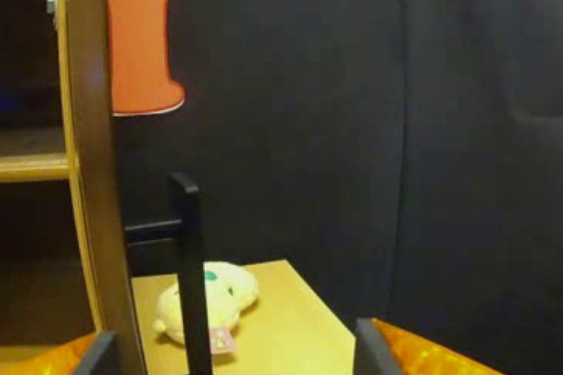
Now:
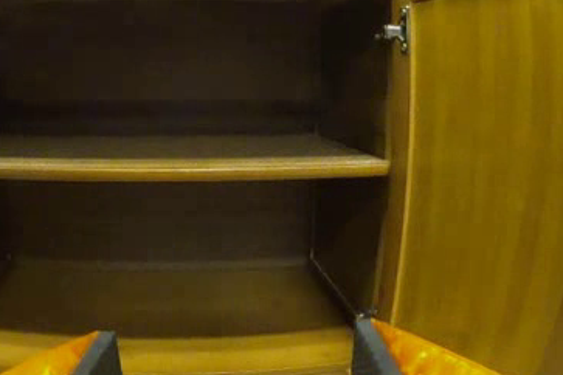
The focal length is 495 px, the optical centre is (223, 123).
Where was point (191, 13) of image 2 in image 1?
out of view
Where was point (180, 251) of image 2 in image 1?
out of view
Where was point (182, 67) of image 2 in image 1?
out of view
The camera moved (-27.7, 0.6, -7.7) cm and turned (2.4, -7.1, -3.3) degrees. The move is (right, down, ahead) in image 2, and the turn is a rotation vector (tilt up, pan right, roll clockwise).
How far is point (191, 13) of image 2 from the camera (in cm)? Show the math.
Match in image 1: out of view, so can't triangulate
Depth by eye ≈ 87.4 cm
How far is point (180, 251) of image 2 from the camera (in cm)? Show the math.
Match in image 1: out of view, so can't triangulate
Depth by eye ≈ 92.8 cm
